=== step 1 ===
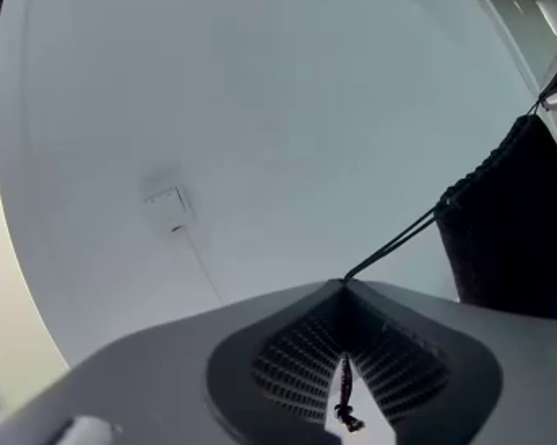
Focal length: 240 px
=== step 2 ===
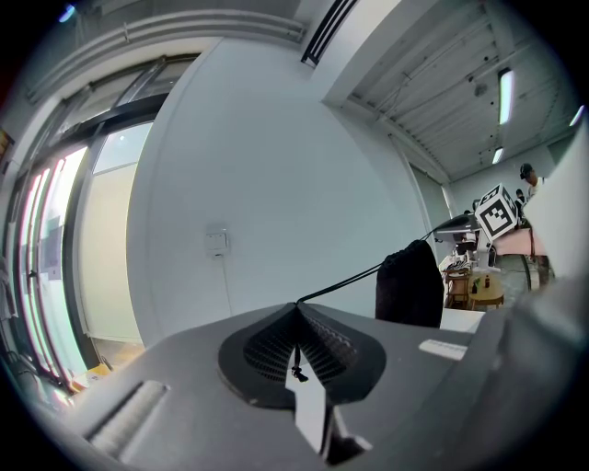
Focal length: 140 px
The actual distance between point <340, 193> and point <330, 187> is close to 0.068 meters.
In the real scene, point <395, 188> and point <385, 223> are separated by 0.468 meters, point to point.
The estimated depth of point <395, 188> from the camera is 1.054 meters.
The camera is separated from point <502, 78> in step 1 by 0.757 meters.
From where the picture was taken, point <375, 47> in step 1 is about 0.610 meters away.
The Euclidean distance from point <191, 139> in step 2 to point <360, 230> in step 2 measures 1.029 meters.
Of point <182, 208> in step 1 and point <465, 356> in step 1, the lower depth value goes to point <465, 356> in step 1.
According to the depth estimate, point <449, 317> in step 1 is 0.068 meters from the camera.
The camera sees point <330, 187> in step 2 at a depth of 0.744 meters.
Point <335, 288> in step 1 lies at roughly 0.108 meters from the camera.
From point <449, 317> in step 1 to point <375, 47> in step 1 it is 0.844 meters.
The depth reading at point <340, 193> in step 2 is 0.761 meters.
